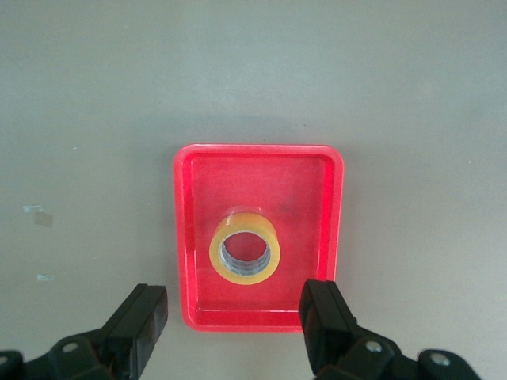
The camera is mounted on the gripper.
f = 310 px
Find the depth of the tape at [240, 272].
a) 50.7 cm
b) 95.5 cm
a

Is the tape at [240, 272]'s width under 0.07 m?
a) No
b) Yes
a

